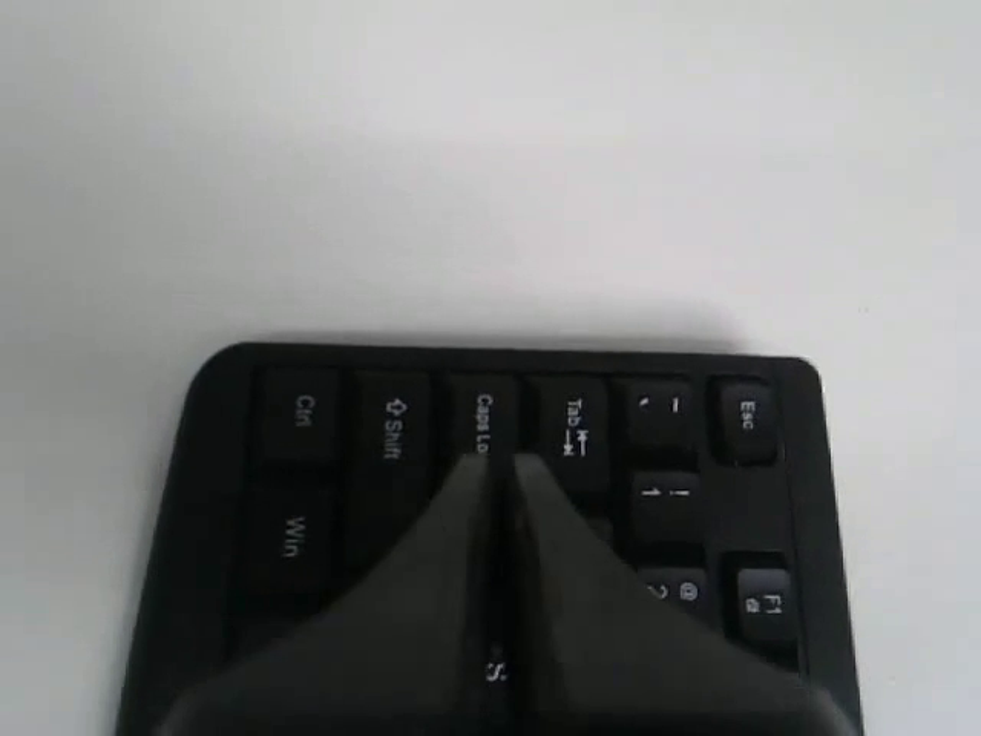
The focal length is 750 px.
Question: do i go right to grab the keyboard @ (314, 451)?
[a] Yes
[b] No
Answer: b

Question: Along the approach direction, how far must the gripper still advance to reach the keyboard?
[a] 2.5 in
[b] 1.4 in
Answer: b

